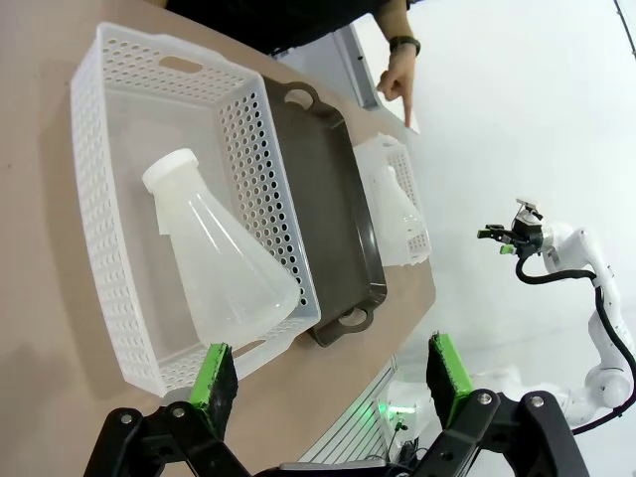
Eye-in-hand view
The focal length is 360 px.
Which is farther out, the dark brown tray at pixel (x=322, y=190) or the point at (x=247, y=284)?
(A) the point at (x=247, y=284) (B) the dark brown tray at pixel (x=322, y=190)
(B) the dark brown tray at pixel (x=322, y=190)
Work out how far the point at (x=163, y=325) is from the dark brown tray at pixel (x=322, y=190).
(A) 37.7 centimetres (B) 22.4 centimetres
(A) 37.7 centimetres
Less than 50 centimetres between the lens and the point at (x=276, y=342)?
(A) No (B) Yes
(B) Yes
Which of the point at (x=555, y=105) and the point at (x=353, y=318) is at the front, depth-wise?
(A) the point at (x=353, y=318) (B) the point at (x=555, y=105)
(A) the point at (x=353, y=318)
Determine whether the point at (x=101, y=414) is positioned farther from the camera than the point at (x=148, y=126).
(A) No (B) Yes
(A) No
Range to the point at (x=163, y=325)?
(A) 16.2 centimetres (B) 29.9 centimetres
(B) 29.9 centimetres
